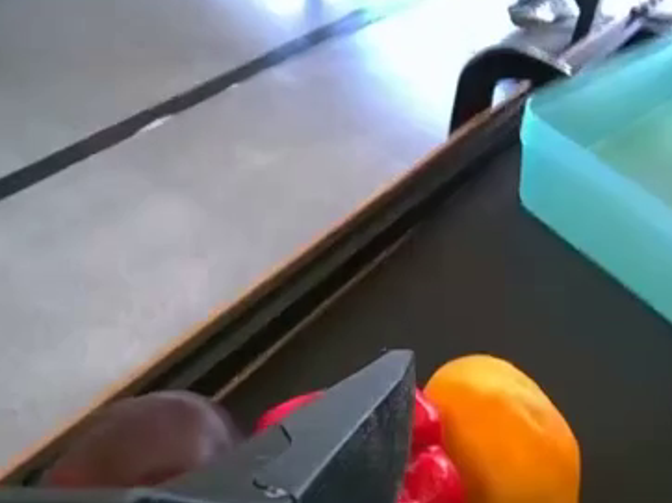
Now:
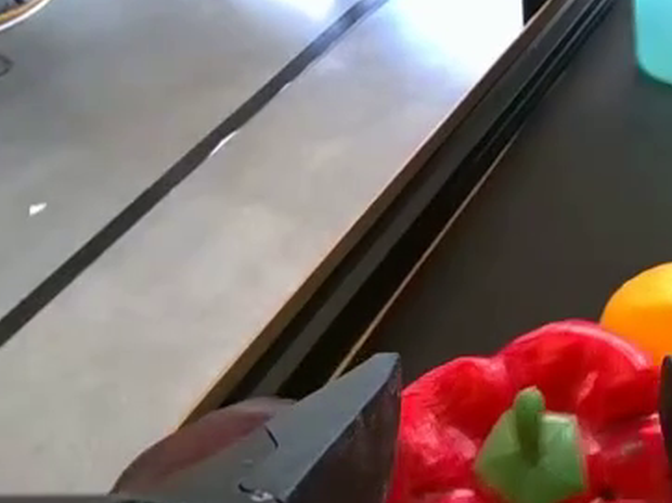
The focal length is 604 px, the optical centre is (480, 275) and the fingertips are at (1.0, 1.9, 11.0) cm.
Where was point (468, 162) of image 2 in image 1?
[375, 241]
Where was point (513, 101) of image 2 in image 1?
[420, 202]
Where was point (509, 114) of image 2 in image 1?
[414, 211]
